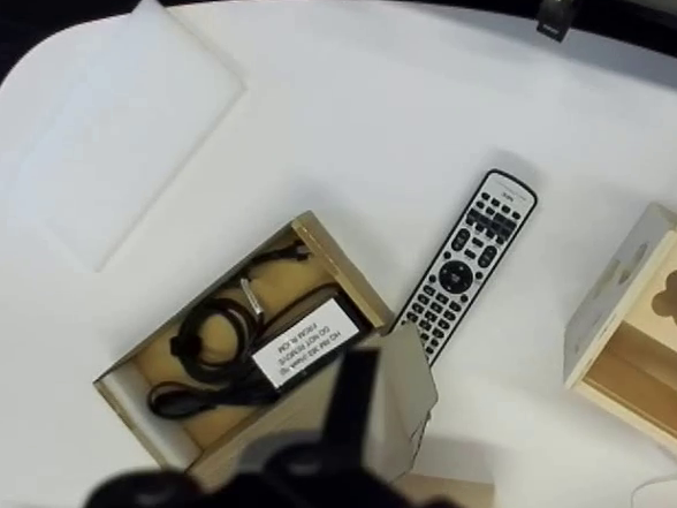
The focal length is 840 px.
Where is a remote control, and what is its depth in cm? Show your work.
Pixel: (485, 232)
Edges: (420, 332), (517, 179)
Span in the image = √((517 - 420)² + (332 - 179)²) = 181 px
Real span ≈ 16.2 cm
Distance = focal length · real span / span in the image = 840 · 16.2 / 181 = 75.2 cm
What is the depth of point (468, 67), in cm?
72.1
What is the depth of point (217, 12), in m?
0.739
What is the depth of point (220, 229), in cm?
78.3
